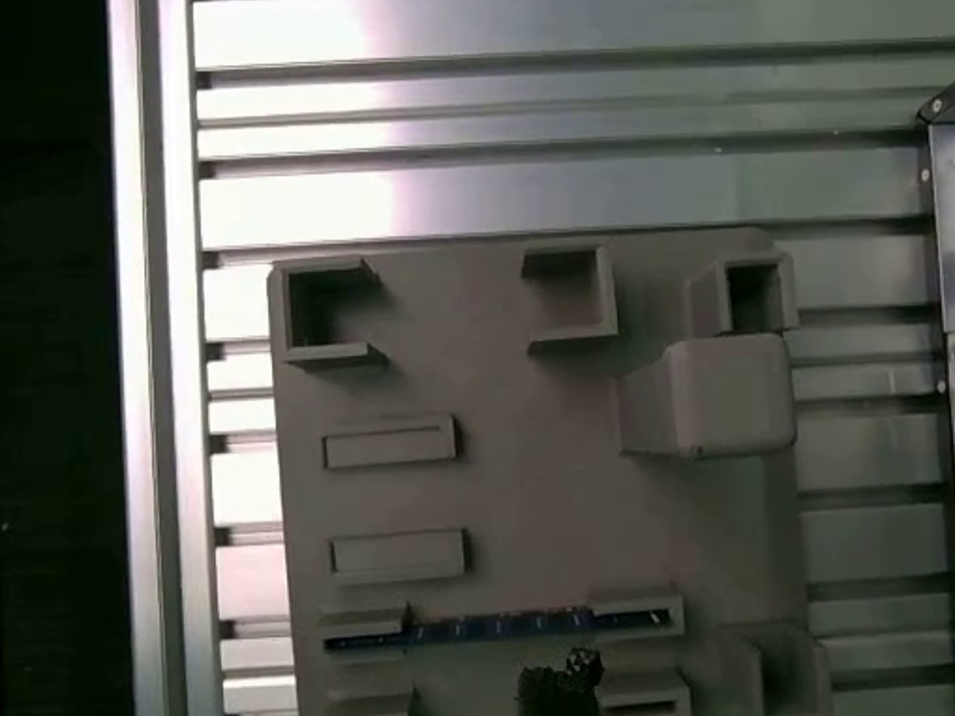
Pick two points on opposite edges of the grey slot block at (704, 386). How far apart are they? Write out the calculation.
Real span: about 2.8 cm
Endpoints: (700, 340), (710, 456)
Span in the image = sqrt((710 - 700)^2 + (456 - 340)^2) = 116 px
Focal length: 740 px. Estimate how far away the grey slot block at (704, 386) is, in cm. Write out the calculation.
Distance = focal length * real span / span in the image = 740 * 2.8 / 116 = 17.9 cm
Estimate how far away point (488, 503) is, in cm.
31.2
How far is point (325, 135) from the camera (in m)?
0.322
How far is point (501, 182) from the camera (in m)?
0.321
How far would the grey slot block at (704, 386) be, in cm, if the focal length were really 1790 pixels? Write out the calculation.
Distance = focal length * real span / span in the image = 1790 * 2.8 / 116 = 43.2 cm
